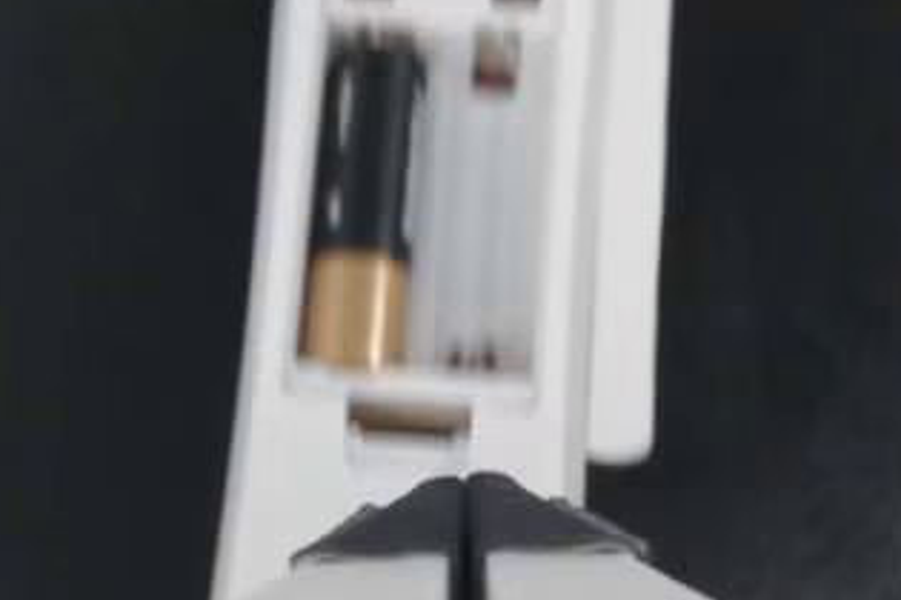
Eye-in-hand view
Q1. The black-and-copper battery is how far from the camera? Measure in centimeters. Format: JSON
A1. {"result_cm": 23}

